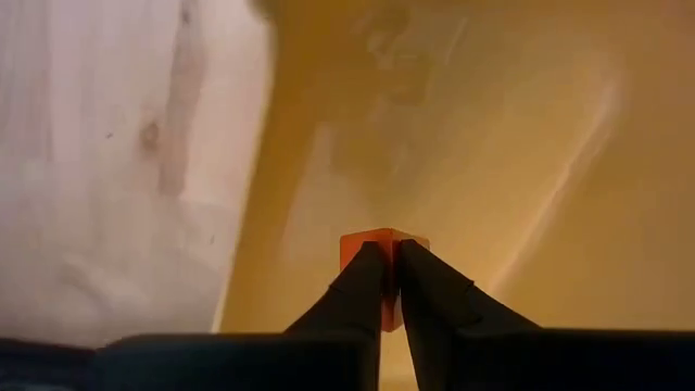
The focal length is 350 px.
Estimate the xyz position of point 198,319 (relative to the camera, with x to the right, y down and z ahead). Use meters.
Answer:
(-0.098, 0.078, 0.225)

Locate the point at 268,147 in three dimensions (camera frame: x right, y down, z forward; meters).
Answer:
(-0.040, -0.025, 0.172)

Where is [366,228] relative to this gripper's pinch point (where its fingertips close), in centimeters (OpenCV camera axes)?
(-0.1, -0.2, 9.2)

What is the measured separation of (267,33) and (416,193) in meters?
0.108

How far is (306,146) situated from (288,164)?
0.045 feet

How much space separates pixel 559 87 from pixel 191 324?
252 millimetres

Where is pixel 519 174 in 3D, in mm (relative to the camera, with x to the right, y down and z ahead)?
(93, -14, 193)

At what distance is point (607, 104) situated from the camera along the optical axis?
0.573 ft

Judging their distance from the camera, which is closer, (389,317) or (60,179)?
(389,317)

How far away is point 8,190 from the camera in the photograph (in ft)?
0.557

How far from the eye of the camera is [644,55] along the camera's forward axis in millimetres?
162

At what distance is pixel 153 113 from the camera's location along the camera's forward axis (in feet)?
0.521

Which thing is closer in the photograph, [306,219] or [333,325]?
[333,325]

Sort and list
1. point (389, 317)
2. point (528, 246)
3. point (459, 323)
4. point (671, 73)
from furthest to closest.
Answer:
point (528, 246), point (671, 73), point (389, 317), point (459, 323)

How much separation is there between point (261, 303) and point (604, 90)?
0.733 feet

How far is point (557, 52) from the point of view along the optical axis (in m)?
0.162

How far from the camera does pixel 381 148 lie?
178mm

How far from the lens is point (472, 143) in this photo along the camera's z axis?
182 mm

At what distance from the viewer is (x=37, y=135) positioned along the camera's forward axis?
0.519ft

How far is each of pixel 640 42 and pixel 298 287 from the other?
217 millimetres

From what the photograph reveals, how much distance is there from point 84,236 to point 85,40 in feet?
0.333

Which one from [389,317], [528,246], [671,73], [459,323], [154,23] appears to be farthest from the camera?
[528,246]

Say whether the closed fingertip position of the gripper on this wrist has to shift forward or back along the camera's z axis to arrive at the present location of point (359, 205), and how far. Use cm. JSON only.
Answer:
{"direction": "forward", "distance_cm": 8.4}

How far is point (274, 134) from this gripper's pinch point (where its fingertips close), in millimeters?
91

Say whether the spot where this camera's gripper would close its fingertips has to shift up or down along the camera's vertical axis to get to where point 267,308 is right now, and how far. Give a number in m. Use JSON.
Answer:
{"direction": "down", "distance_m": 0.052}

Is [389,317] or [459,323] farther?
[389,317]

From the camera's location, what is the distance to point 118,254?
194 millimetres
